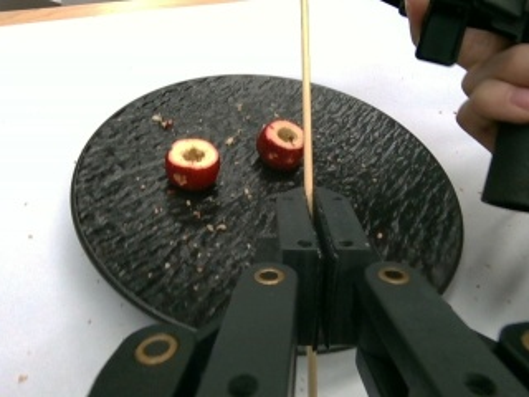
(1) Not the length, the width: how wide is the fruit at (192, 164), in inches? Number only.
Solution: 1.1
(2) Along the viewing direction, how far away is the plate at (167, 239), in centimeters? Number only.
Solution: 16.9
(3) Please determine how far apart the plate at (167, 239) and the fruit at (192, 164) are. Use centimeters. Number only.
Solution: 4.1
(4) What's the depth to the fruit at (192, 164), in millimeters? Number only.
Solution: 186
